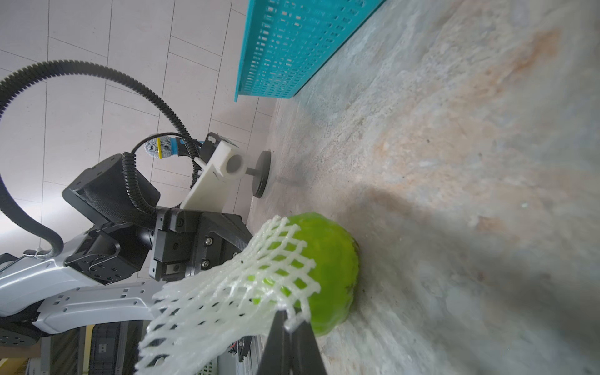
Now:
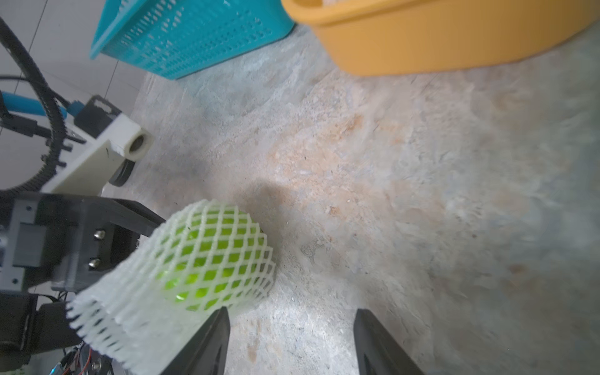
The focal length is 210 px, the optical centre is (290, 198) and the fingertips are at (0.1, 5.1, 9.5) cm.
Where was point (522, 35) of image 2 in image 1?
out of view
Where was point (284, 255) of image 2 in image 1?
[396, 286]
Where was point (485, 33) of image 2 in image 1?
out of view
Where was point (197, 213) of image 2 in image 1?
[274, 226]
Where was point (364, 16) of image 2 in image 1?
out of view
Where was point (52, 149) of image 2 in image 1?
[194, 179]
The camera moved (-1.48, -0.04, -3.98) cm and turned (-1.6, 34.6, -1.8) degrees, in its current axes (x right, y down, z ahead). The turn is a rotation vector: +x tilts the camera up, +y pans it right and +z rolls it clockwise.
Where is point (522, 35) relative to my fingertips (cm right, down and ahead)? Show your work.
Match in image 1: out of view, so can't triangulate
Depth: about 9.2 cm
Right of the camera: about 10.1 cm
Down from the camera: about -6.7 cm
From the fingertips = (right, down, depth) - fingertips = (10.1, -6.7, 9.2) - (0.1, 5.1, 9.5) = (10.0, -11.8, -0.3) cm
Between the fingers? no
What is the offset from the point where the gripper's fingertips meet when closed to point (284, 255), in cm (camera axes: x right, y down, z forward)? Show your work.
Match in image 1: (396, 286)
Lens distortion: small
Without the rotation = (396, 286) rotated by (1.6, -34.6, 1.8) degrees = (258, 272)
Disparity in x = 258 - 284 = -26 px
Pixels from centre = 258 - 290 = -32 px
Depth = (focal length * move right - pixels from centre * move ahead) / disparity = (210 * (-1.48) - (-32) * (-3.98)) / (-26) = (-310.8 - 127.36) / (-26) = -438.16 / (-26) = 16.9 cm
Right of the camera: about -0.5 cm
Down from the camera: about 4.2 cm
From the fingertips = (right, down, depth) - fingertips = (-0.5, 4.2, 16.9) - (0.1, 5.1, 9.5) = (-0.6, -0.9, 7.4) cm
Between the fingers? no
